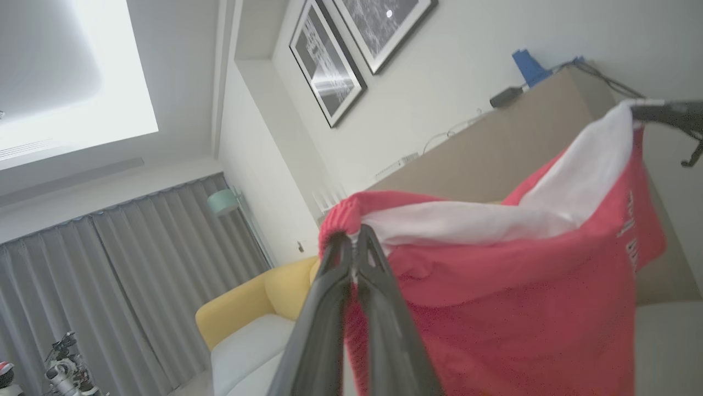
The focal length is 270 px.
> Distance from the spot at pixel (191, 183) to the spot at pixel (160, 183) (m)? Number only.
0.337
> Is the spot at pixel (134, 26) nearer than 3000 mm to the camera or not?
yes
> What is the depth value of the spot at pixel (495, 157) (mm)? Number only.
760
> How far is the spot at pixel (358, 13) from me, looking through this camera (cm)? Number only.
127.3
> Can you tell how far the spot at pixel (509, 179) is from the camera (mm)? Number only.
750
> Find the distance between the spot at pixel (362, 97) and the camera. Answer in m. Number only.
1.483
